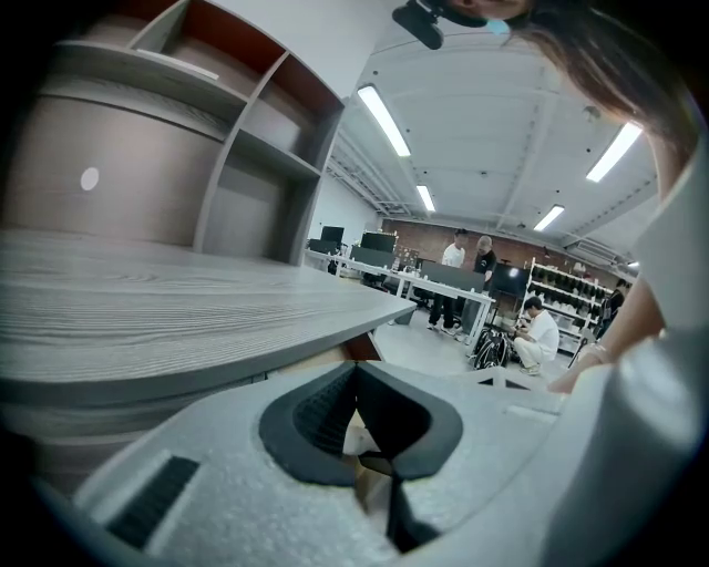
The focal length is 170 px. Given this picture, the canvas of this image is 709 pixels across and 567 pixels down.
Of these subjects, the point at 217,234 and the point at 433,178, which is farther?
the point at 433,178

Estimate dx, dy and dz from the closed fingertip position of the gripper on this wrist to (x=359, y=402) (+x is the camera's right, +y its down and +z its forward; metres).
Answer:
(-0.005, 0.026, -0.016)

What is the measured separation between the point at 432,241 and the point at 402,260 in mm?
2878

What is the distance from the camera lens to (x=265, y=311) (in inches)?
4.75

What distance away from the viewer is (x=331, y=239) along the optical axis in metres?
3.33

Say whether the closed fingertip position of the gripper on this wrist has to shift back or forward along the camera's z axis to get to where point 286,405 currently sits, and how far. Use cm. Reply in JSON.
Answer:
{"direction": "back", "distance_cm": 5.2}

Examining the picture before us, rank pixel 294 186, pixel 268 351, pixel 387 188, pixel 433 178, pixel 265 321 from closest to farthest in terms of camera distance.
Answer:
pixel 268 351, pixel 265 321, pixel 294 186, pixel 433 178, pixel 387 188

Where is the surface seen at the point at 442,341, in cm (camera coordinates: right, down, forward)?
(128.7, 90.4, 221.5)

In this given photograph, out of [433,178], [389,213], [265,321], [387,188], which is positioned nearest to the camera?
[265,321]

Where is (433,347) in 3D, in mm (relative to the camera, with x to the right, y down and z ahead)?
(1020, 869, 1967)

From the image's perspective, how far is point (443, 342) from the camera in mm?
2179

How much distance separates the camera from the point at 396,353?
1629mm

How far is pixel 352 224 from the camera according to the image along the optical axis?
473.2cm

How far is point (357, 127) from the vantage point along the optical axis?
2133 mm

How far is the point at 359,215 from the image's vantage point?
4.84 metres

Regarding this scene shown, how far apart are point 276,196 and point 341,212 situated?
4.14m

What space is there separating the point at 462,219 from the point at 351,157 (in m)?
3.60

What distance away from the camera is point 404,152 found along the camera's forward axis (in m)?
1.96

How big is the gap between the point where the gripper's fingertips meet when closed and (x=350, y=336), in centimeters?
3.0

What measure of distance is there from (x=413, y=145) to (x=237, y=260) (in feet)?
10.54

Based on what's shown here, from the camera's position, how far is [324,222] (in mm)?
3952

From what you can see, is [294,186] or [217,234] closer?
[217,234]

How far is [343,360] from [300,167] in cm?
48.2

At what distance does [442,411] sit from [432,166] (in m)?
3.74

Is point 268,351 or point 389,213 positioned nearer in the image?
point 268,351

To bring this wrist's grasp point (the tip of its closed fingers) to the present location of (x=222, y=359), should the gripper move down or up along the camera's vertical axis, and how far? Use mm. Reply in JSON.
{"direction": "up", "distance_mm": 18}

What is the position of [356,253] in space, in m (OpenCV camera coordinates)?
(0.017, -0.475, 2.846)
